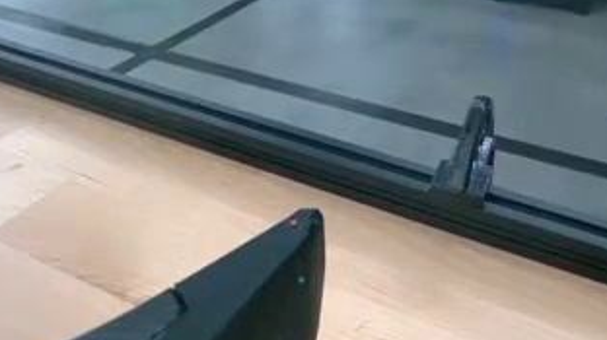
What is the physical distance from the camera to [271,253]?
3.63 inches

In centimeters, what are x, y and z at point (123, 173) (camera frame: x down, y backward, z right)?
(0.2, -35.6, -9.3)

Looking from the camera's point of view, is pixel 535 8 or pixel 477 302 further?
pixel 535 8

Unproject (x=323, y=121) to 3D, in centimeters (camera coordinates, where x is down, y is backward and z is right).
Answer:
(-14.3, -186.5, 6.7)

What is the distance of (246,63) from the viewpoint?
7.165 ft

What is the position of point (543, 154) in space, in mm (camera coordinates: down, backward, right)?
(-42, -1650, 659)

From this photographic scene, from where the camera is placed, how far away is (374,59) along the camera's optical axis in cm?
214.3

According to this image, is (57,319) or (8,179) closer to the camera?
(57,319)

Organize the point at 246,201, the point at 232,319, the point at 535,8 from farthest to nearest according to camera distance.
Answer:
the point at 535,8
the point at 246,201
the point at 232,319

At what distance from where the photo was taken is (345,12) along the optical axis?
8.079 ft

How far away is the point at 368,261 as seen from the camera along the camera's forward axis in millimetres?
289

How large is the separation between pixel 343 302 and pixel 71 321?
110 millimetres

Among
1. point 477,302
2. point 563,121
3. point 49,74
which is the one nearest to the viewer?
point 477,302

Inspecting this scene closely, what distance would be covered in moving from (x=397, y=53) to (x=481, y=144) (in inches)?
75.46

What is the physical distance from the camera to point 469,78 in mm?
2007

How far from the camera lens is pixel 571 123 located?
1.761m

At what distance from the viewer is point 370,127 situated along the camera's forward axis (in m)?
1.817

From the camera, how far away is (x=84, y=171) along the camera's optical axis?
36.0cm

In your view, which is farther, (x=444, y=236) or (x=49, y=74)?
(x=49, y=74)

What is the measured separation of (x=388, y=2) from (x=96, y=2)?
115.9 centimetres

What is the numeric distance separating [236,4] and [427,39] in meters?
0.808

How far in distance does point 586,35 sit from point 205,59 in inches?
54.39

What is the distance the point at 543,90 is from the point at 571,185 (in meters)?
0.492
